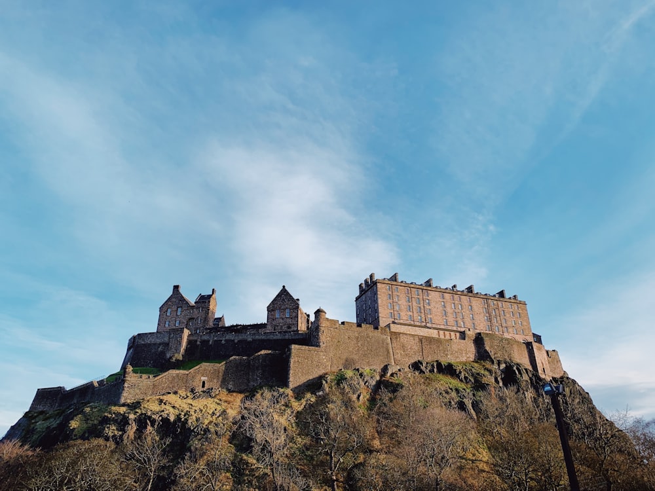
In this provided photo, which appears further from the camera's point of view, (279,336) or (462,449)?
(279,336)

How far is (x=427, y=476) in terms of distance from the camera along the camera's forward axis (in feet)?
124

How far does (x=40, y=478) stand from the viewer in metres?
36.3

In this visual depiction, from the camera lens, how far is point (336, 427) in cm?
4347

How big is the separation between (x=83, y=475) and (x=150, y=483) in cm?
525

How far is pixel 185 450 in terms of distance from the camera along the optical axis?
141 ft

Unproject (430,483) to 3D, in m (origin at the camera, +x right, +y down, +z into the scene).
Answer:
(8.29, 19.13, 37.31)

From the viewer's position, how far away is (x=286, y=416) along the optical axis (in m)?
47.3

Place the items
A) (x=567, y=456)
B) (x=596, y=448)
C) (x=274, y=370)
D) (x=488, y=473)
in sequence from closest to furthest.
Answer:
(x=567, y=456) → (x=596, y=448) → (x=488, y=473) → (x=274, y=370)

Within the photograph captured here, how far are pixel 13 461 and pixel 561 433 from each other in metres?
44.9

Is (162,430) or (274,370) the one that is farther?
(274,370)

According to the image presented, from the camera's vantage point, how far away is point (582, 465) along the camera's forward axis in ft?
113

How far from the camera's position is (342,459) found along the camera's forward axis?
140 feet

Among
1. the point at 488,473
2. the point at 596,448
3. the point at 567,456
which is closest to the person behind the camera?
the point at 567,456

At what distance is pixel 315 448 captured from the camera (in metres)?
44.1

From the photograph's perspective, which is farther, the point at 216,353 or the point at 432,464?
the point at 216,353

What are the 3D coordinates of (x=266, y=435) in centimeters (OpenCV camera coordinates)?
(-560, 1740, 4247)

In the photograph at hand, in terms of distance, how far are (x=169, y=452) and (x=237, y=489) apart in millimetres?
7818

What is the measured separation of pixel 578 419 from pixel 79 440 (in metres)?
47.3

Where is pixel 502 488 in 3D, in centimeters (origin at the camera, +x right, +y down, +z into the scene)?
(1392, 1935, 3703)

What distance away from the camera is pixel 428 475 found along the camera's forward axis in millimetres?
37812

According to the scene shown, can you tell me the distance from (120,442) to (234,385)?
41.2ft

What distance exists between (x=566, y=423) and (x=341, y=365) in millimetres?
24424
